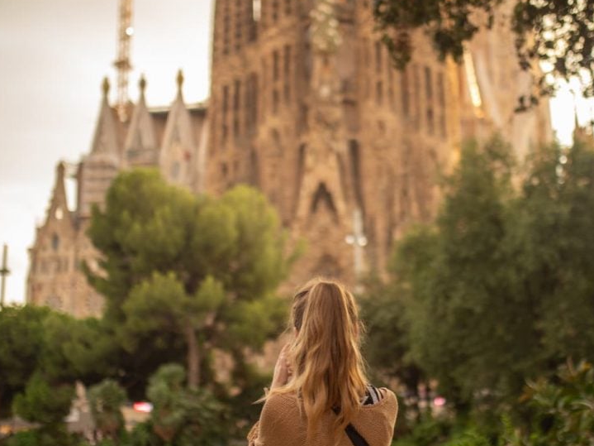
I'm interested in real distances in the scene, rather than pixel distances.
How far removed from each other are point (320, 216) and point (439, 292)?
20003mm

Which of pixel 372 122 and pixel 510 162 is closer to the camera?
pixel 510 162

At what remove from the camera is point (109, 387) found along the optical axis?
1967 centimetres

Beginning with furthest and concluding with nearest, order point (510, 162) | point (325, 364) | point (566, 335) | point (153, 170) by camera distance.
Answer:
1. point (153, 170)
2. point (510, 162)
3. point (566, 335)
4. point (325, 364)

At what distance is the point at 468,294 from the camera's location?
583 inches

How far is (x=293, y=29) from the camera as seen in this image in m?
37.9

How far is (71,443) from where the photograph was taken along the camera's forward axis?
68.0 ft

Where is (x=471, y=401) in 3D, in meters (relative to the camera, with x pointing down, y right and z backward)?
(3.47, 3.39, -16.31)

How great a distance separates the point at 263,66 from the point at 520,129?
1368 cm

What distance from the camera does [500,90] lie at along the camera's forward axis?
45.7 metres

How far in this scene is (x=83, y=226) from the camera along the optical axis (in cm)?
6035

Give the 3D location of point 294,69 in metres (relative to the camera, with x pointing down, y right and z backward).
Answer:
(-6.73, -0.10, -37.63)

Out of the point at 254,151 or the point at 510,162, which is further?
the point at 254,151

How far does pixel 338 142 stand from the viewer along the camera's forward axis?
3593 centimetres

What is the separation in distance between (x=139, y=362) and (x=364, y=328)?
21695mm

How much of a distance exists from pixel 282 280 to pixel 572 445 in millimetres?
19433

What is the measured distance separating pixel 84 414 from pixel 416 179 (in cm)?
1820

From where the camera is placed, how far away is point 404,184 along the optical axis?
36.8m

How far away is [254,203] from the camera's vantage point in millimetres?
25658

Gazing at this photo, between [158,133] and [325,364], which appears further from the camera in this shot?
[158,133]

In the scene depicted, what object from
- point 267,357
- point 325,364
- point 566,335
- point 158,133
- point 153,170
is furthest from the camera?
point 158,133

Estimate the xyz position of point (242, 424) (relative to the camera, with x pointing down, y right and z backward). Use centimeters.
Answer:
(510, -138, -2146)

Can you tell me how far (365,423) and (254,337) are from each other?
68.3 feet
